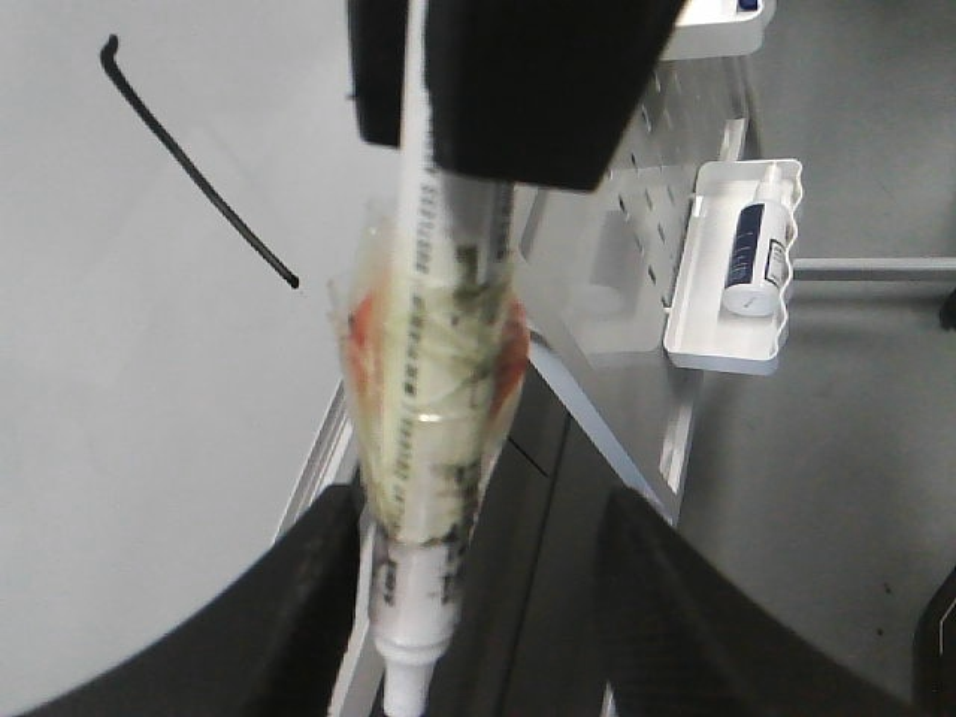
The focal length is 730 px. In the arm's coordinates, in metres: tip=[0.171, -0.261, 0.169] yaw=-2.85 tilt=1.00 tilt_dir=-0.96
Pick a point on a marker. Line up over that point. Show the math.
Marker: at (432, 448)
Where the gripper would land: (476, 538)
Error right in the image ~ 0.003 m
Error up in the image ~ 0.005 m
Image right, in the arm's axes = (cos(yaw), sin(yaw)) = (cos(-2.85), sin(-2.85)) = (-0.958, -0.287)
Image up, in the arm's axes = (-sin(yaw), cos(yaw)) = (0.287, -0.958)
Move = error right * image right + error up * image up = 0.003 * (-0.958, -0.287) + 0.005 * (0.287, -0.958) = (-0.001, -0.006) m
New position = tip + move = (0.171, -0.261) + (-0.001, -0.006) = (0.170, -0.267) m
Distance to move = sqrt((-0.001)**2 + (-0.006)**2) = 0.006 m
Lined up before the move (within 0.02 m)? 0.006 < 0.02, so yes
